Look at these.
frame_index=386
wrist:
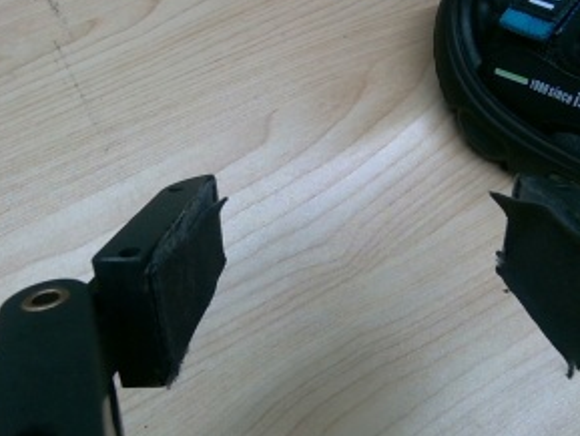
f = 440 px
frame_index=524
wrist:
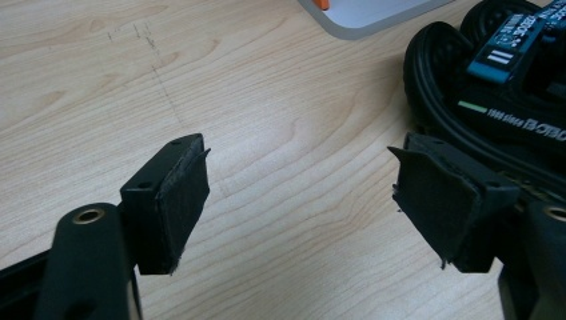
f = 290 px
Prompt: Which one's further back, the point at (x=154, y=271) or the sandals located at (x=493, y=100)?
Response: The sandals located at (x=493, y=100)

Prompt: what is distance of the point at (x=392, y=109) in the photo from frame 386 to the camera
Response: 195 mm

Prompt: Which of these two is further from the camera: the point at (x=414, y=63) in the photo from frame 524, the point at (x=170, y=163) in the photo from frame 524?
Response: The point at (x=414, y=63) in the photo from frame 524

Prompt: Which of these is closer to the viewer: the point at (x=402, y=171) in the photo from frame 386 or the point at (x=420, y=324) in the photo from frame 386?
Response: The point at (x=420, y=324) in the photo from frame 386

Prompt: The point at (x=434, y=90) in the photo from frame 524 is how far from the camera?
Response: 185 mm

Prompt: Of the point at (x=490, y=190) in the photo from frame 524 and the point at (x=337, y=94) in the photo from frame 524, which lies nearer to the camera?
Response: The point at (x=490, y=190) in the photo from frame 524

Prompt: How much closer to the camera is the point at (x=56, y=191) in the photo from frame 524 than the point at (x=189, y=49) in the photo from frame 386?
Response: 50 mm

